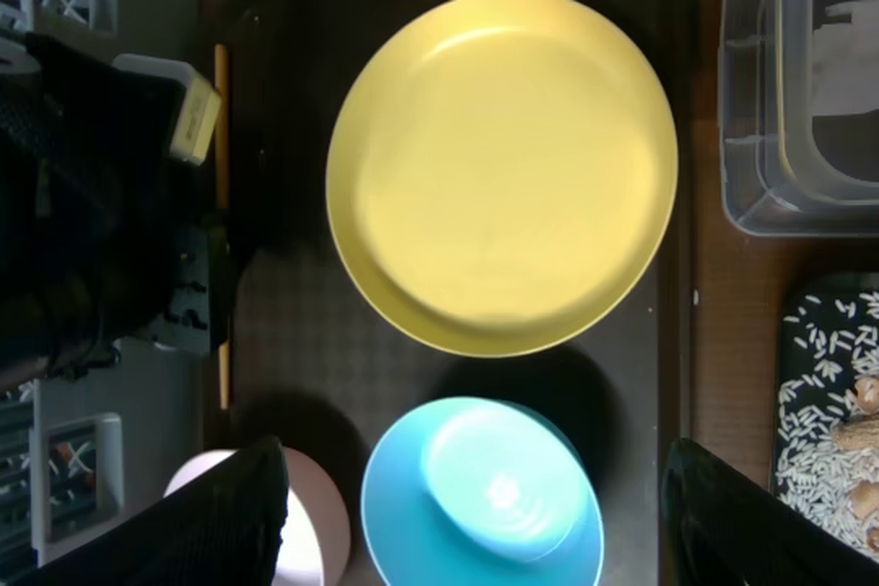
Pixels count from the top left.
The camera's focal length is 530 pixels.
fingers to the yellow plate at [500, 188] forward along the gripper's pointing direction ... 21 centimeters.
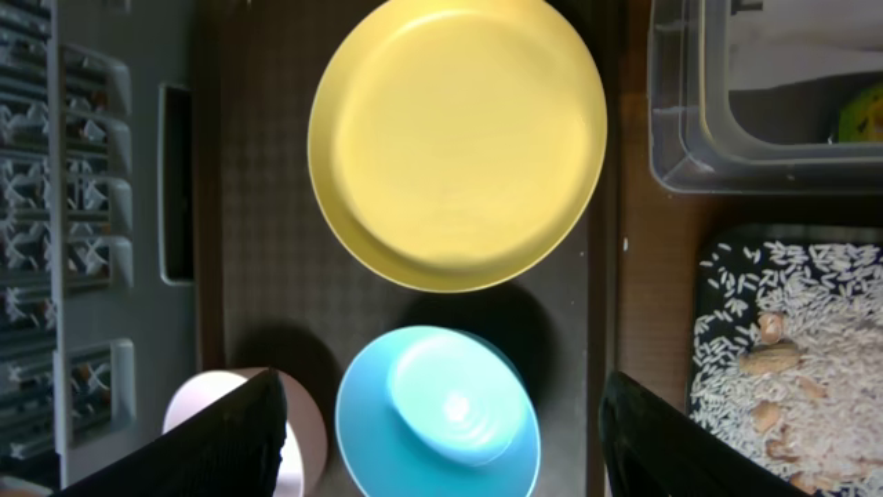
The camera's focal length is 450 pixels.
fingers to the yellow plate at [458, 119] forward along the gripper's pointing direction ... 21 centimeters.
